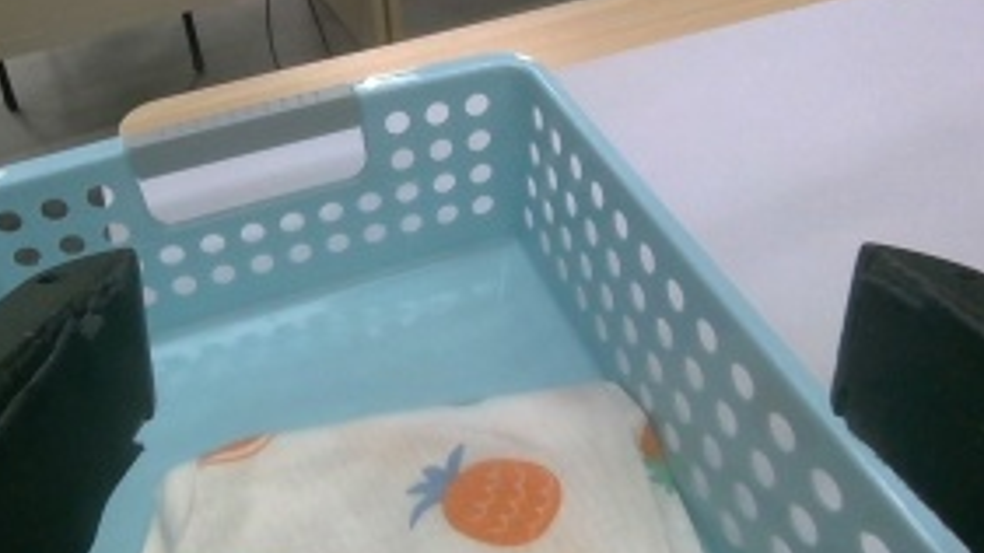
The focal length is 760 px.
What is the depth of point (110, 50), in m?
1.765
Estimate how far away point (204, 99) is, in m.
0.458
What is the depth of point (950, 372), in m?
0.074
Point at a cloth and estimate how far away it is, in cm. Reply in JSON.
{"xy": [428, 530], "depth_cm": 21.7}
